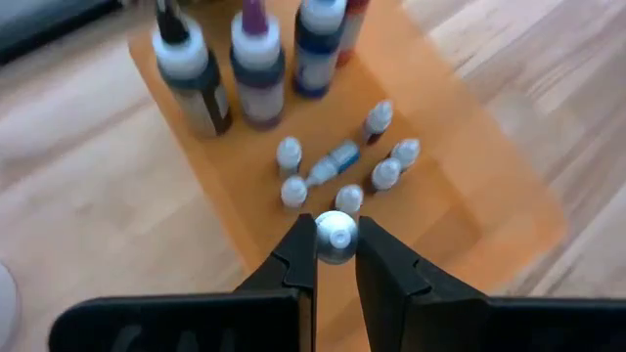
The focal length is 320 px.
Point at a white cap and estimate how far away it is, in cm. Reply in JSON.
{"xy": [294, 186], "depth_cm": 20.5}
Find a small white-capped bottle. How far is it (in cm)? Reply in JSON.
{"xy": [290, 148], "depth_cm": 21.1}
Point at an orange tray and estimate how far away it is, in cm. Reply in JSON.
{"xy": [470, 209], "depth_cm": 26.2}
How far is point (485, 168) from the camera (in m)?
0.276
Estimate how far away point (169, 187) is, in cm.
24.0
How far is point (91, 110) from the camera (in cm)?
25.2
